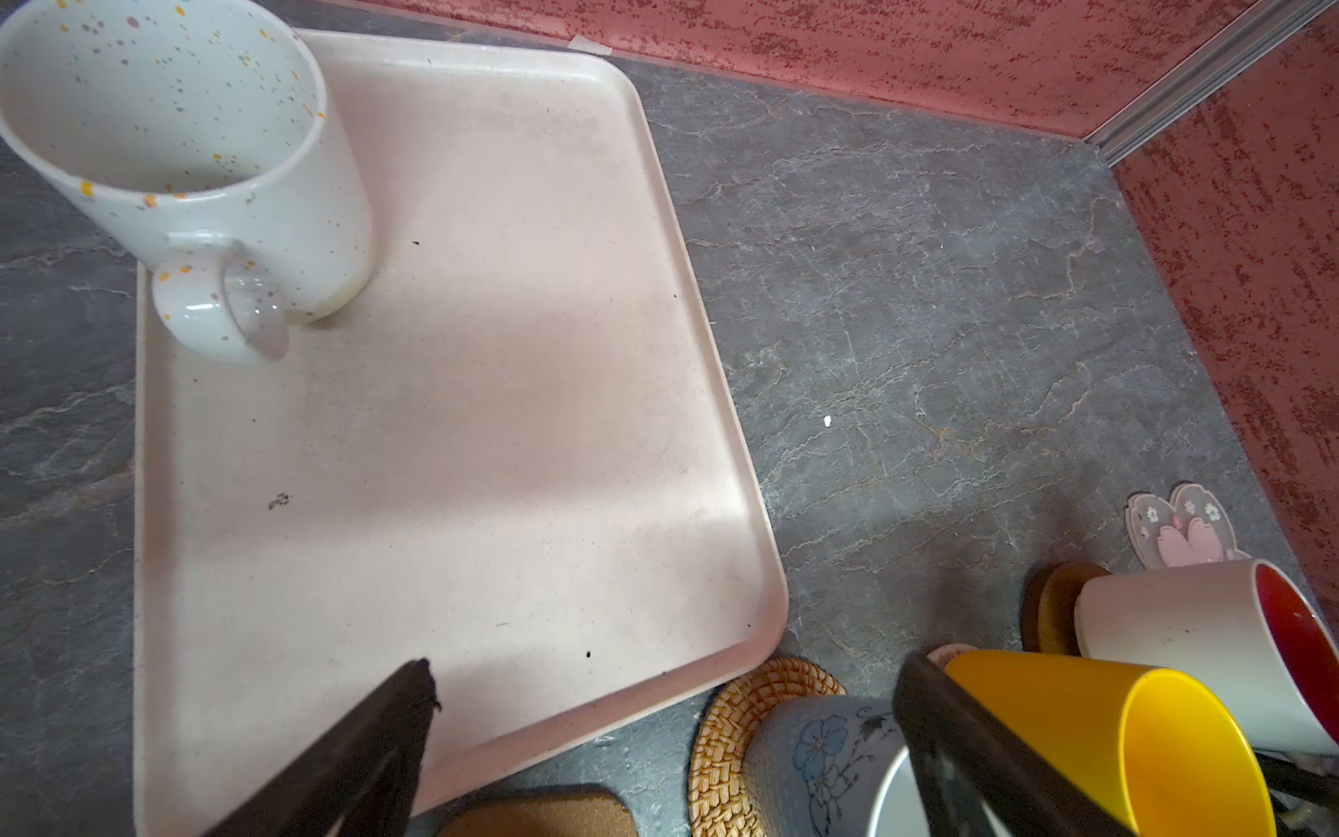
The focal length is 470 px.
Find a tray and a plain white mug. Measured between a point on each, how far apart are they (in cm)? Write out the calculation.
Tray: at (471, 489), depth ≈ 23.4 cm
Plain white mug: at (1224, 623), depth ≈ 22.9 cm
Offset across the image ≈ 37.3 cm
Depth offset = 23.4 − 22.9 = 0.5 cm
Total distance = √(offset across the image² + depth offset²) = √(37.3² + 0.5²) = 37.3 cm
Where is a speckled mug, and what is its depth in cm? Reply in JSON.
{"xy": [169, 109], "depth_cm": 19.2}
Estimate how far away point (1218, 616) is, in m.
0.23
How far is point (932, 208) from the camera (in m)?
0.41
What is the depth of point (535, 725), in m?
0.21
